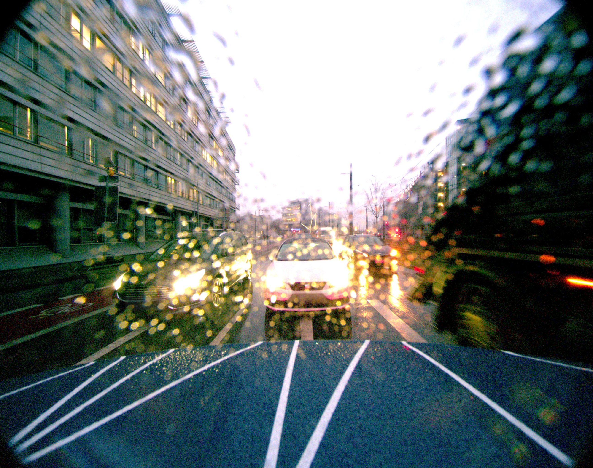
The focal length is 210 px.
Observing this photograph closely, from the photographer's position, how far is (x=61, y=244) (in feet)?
35.7

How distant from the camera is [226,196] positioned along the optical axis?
40.7 m

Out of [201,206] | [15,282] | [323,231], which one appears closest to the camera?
[15,282]

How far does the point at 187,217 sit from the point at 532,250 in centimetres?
2970

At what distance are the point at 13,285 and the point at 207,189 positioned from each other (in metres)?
24.1

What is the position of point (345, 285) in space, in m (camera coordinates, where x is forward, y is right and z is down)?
(3.96, 0.92, 0.93)

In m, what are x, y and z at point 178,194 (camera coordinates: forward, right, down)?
(22.81, -13.08, -4.56)

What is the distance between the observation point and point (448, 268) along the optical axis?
257 centimetres

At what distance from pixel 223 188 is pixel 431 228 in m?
40.6

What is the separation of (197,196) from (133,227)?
435 inches

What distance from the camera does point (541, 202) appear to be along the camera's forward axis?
1.78 m

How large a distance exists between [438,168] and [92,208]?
18225mm

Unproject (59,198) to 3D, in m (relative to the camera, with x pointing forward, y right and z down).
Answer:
(10.83, -12.41, -1.95)

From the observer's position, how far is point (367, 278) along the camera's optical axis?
761cm

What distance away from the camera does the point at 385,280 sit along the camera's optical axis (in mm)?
7221

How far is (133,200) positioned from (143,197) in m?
0.77

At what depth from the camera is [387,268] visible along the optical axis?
837 cm

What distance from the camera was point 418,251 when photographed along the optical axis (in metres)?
2.94

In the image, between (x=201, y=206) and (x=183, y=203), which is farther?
(x=201, y=206)

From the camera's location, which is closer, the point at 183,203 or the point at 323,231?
the point at 183,203

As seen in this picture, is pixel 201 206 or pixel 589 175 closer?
pixel 589 175

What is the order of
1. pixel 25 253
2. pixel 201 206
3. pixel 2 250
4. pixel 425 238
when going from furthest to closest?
pixel 201 206 > pixel 25 253 > pixel 2 250 > pixel 425 238

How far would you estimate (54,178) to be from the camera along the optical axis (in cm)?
1019
